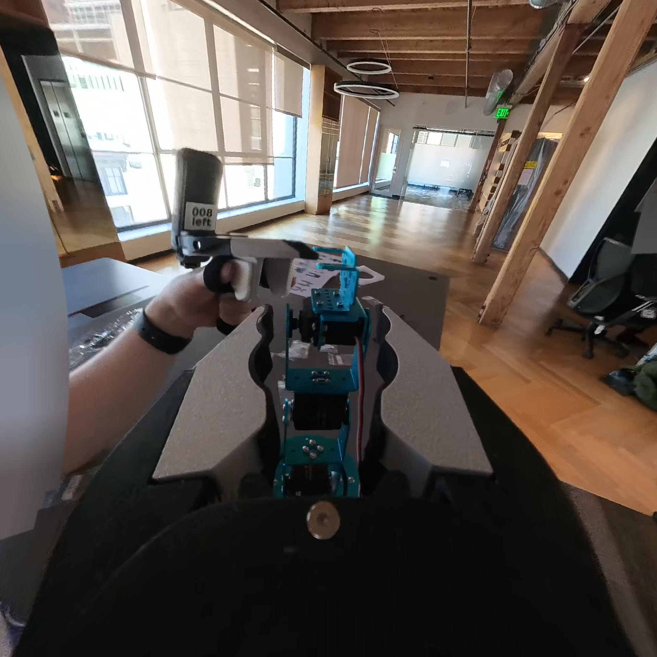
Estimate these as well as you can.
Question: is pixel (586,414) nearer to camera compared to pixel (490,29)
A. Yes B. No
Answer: A.

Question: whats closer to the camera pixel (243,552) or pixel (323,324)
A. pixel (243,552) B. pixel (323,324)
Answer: A.

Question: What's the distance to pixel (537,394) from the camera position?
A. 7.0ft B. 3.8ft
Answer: A.

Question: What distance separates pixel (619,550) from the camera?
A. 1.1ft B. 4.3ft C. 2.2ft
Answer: B.

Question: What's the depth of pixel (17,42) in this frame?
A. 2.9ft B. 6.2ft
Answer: B.

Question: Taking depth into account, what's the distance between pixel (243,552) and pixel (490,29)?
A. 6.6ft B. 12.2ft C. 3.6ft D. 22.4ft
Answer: D.

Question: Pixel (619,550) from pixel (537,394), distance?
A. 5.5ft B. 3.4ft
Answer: B.

